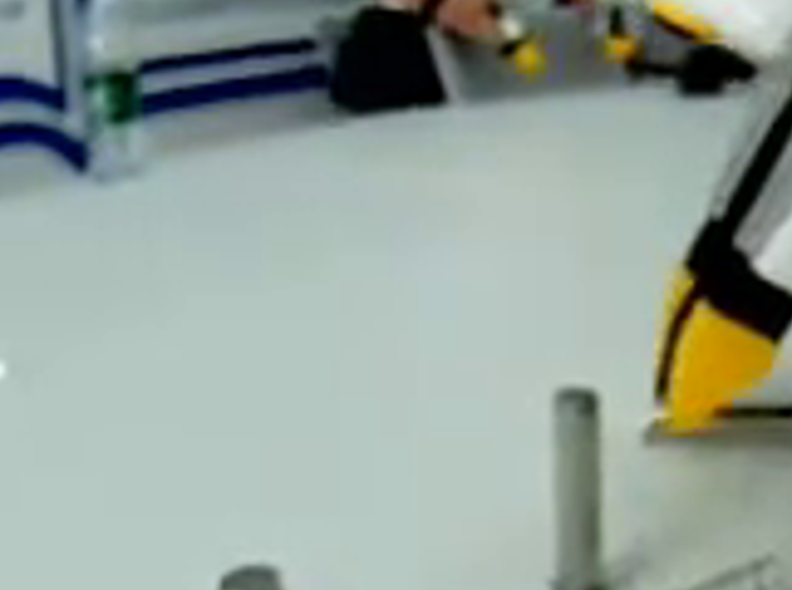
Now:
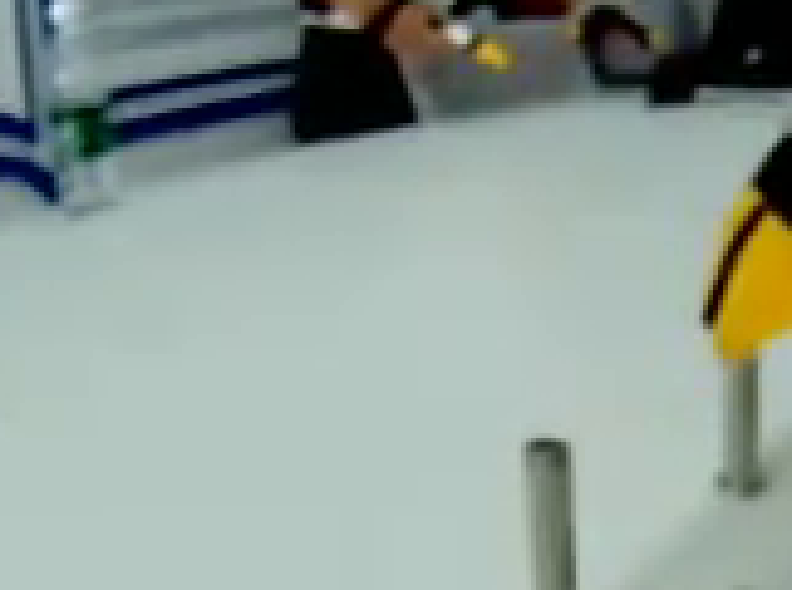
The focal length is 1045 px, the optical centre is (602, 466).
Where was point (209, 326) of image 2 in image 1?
[235, 290]
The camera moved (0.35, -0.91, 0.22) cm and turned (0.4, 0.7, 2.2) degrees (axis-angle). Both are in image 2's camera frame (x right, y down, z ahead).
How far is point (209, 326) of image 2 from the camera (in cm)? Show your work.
Match in image 1: (235, 290)
Lens distortion: too large to triangulate
Depth ≈ 55.9 cm
